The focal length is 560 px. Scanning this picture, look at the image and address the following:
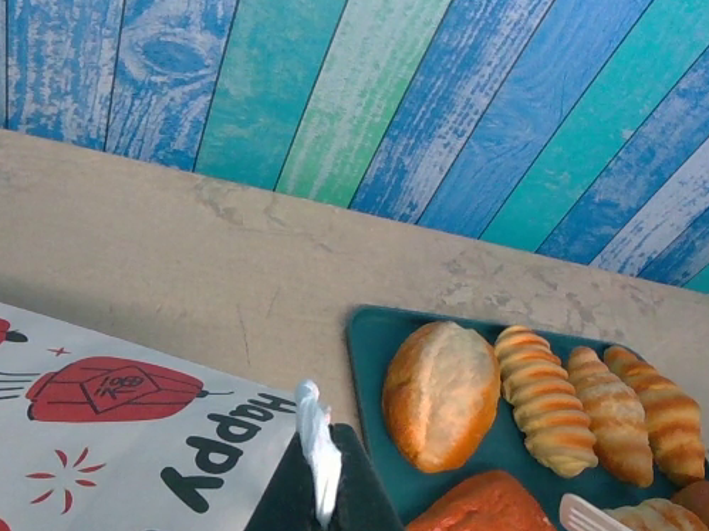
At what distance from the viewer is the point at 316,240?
59.1cm

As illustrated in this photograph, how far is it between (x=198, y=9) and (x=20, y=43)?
0.167m

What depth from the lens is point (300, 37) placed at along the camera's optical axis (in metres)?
0.527

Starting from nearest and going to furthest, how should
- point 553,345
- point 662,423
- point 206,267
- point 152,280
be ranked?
point 152,280
point 206,267
point 662,423
point 553,345

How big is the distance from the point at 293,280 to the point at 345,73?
216mm

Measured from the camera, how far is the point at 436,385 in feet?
1.446

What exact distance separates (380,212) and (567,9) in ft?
0.962

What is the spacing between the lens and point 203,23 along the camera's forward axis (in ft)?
1.648

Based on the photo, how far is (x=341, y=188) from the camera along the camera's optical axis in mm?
659

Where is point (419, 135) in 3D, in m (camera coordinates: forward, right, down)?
(0.625, 0.072, -0.145)

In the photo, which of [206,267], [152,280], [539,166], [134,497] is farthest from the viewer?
[539,166]

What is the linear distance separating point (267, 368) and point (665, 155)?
55.8 centimetres

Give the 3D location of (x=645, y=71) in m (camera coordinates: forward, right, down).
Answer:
(0.609, 0.312, -0.208)

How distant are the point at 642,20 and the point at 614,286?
35.0 centimetres

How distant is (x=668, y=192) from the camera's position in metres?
0.741

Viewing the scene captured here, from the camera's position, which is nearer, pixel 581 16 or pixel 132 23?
pixel 132 23

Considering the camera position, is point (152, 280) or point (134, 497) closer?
point (134, 497)

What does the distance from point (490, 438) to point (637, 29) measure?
432 mm

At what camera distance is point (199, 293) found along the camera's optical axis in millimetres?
480

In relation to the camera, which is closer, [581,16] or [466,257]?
[581,16]

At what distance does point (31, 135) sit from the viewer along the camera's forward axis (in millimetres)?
528

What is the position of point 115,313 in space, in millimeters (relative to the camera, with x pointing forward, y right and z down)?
(432, -191, 38)

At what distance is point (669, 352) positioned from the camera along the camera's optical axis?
2.349 ft
